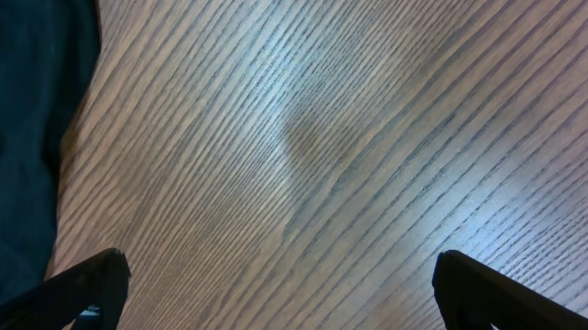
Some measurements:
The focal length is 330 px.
gripper-frame vertical shift to the dark fabric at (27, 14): Up 6.1 centimeters
the dark fabric distance along gripper axis: 17.4 centimeters
required lateral move for the dark fabric: Left
